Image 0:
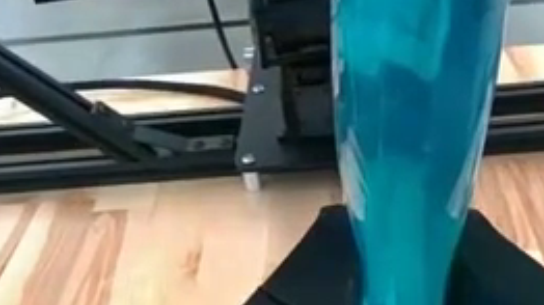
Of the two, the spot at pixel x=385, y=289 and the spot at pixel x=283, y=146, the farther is the spot at pixel x=283, y=146.
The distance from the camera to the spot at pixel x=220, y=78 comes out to 66 cm.
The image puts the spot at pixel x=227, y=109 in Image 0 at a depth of 58 cm.
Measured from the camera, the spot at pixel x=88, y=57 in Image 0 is 268 cm away.
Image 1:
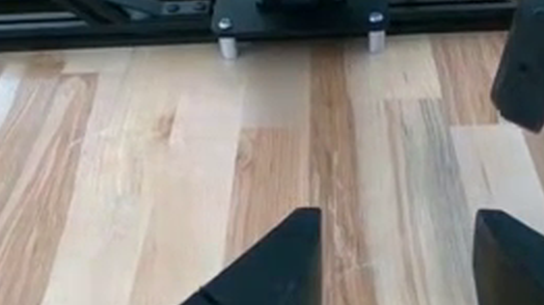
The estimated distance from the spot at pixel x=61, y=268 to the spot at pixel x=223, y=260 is 8 cm.
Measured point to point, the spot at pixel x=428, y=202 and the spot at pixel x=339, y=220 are 5 cm apart.
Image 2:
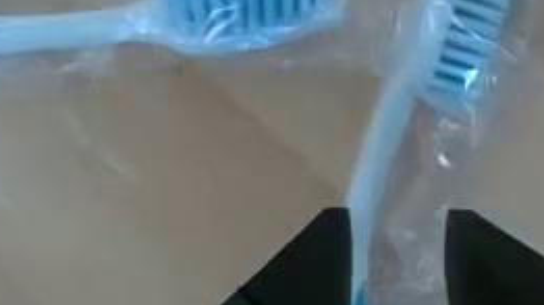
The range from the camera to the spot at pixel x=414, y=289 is 13 cm.
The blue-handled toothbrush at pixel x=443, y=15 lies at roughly 11 cm from the camera.
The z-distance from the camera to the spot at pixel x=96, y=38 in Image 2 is 12 cm.
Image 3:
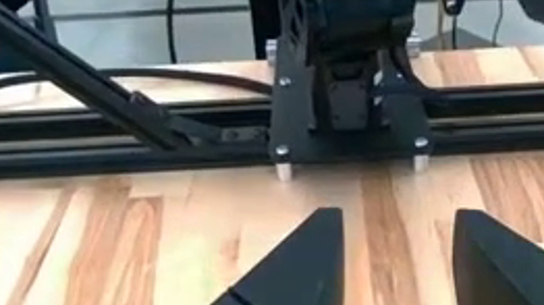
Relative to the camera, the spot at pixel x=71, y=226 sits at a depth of 51 cm.
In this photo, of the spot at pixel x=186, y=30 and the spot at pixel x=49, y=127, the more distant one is the spot at pixel x=186, y=30.
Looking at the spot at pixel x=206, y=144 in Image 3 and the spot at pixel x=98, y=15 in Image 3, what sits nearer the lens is the spot at pixel x=206, y=144 in Image 3.
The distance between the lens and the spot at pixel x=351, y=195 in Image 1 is 38 cm.
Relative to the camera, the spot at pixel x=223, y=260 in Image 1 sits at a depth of 35 cm.
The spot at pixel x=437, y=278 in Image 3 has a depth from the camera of 43 cm.
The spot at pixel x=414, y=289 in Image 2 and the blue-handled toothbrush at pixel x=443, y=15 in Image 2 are 5 cm apart.
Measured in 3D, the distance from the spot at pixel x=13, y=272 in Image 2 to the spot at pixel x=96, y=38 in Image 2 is 5 cm.
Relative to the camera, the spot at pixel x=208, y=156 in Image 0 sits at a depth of 52 cm.
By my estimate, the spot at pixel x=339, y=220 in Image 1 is 36 cm from the camera.
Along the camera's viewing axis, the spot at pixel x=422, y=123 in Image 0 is 8 cm out.
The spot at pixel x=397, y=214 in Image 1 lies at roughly 36 cm from the camera.
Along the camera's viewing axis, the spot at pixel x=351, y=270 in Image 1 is 34 cm out.
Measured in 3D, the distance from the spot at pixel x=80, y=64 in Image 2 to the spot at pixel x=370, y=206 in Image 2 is 6 cm.
